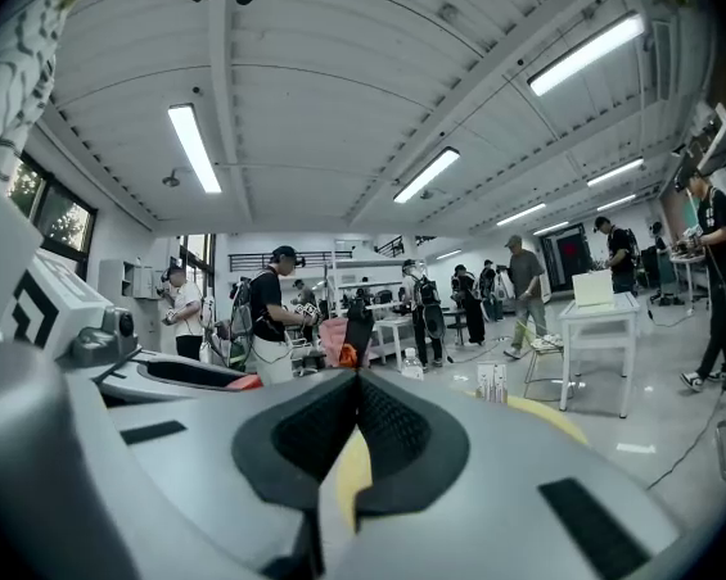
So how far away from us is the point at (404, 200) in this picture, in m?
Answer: 2.69 m
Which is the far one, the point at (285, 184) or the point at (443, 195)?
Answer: the point at (443, 195)
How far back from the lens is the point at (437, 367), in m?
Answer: 2.63 m
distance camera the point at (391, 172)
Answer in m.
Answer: 2.30 m
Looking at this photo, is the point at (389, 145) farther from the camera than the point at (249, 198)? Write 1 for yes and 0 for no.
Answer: 0
